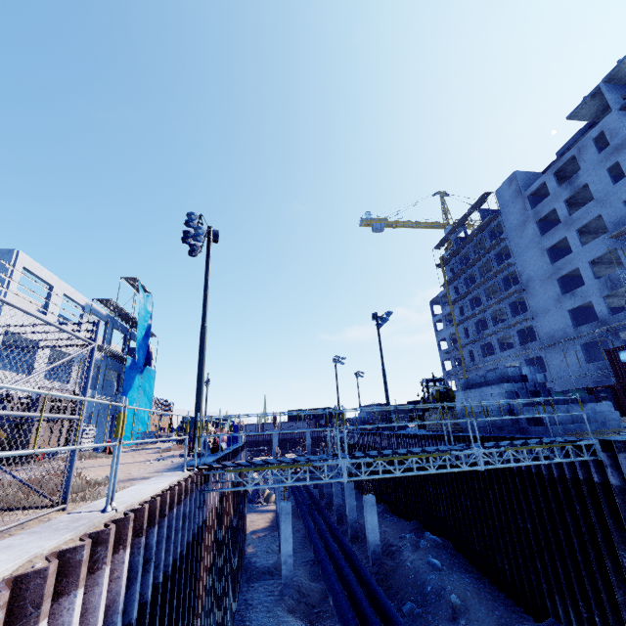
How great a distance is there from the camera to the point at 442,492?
18375 mm

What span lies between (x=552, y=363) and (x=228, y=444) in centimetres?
3671

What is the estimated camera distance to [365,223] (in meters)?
76.9

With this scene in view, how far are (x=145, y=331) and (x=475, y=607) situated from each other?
33.2 meters

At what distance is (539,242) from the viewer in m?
39.4

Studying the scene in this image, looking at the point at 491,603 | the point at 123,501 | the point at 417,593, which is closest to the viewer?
the point at 123,501

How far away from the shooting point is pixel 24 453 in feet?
8.68

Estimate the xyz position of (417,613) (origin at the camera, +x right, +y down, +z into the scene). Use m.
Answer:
(4.55, 13.14, 13.67)

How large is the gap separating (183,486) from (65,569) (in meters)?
3.63

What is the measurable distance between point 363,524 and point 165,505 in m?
24.6

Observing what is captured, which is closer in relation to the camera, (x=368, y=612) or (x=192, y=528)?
(x=192, y=528)

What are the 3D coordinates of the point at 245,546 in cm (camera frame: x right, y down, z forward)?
(-471, 1640, 2200)

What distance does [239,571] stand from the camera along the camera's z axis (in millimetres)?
16969

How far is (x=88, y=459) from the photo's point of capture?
15.5 meters

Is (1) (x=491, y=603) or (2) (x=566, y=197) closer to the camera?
(1) (x=491, y=603)

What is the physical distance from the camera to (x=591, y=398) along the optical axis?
14.1 m

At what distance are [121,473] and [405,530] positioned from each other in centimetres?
1989

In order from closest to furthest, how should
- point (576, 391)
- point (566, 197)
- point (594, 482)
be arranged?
point (594, 482) → point (576, 391) → point (566, 197)

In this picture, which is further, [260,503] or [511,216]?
[511,216]

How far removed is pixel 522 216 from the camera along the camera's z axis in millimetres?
41969

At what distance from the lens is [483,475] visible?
49.2 feet

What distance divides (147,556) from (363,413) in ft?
141

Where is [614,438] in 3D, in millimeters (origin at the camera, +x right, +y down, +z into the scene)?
(9550, 3978, 9906)
